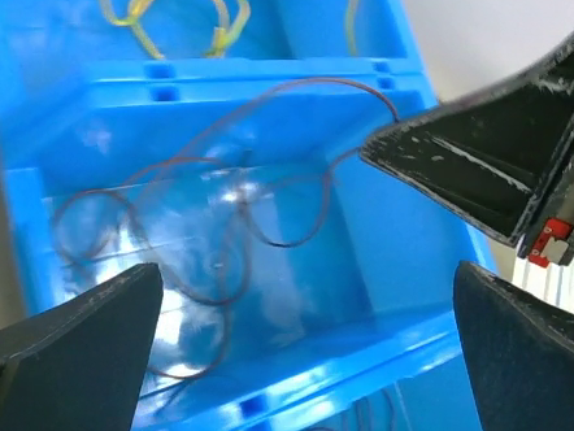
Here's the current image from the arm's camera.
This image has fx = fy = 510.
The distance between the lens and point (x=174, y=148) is 28.5 centimeters.
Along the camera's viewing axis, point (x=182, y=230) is 33.0 centimeters out.
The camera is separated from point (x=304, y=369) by 22.9 centimeters.
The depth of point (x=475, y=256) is 29.6 centimeters.
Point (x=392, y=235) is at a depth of 35.2 centimeters.
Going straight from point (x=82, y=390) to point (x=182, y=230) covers 23.2 centimeters.
